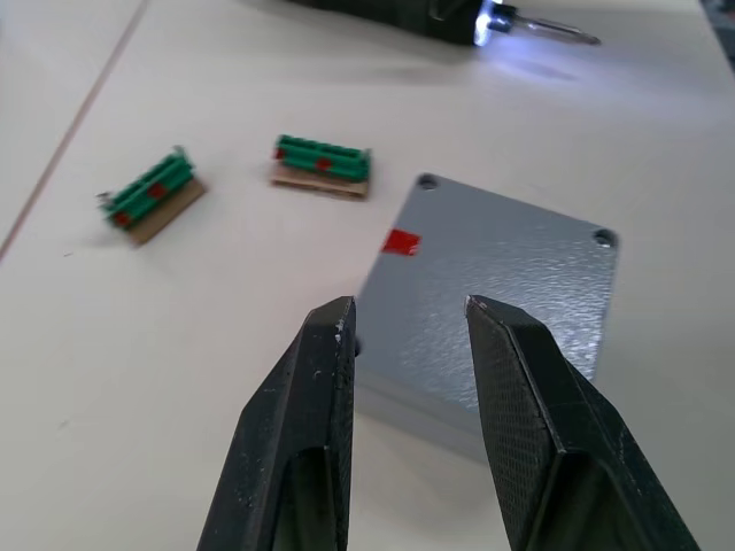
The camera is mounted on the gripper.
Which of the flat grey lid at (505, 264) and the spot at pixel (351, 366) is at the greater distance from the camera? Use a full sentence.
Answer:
In this photo, of the flat grey lid at (505, 264) and the spot at pixel (351, 366), the more distant one is the flat grey lid at (505, 264).
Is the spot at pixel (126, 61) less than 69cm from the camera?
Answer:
Yes.
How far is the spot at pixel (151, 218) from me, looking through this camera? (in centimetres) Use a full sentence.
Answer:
In this image, the depth of the spot at pixel (151, 218) is roughly 21.9cm.
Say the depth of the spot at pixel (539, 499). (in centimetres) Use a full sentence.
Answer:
The camera is separated from the spot at pixel (539, 499) by 6.2cm.
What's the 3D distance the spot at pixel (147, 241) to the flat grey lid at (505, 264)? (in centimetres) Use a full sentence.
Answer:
A straight line from the spot at pixel (147, 241) to the flat grey lid at (505, 264) would be 16.8cm long.
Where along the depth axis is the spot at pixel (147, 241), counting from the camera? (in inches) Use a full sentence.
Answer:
The spot at pixel (147, 241) is at a depth of 8.6in.
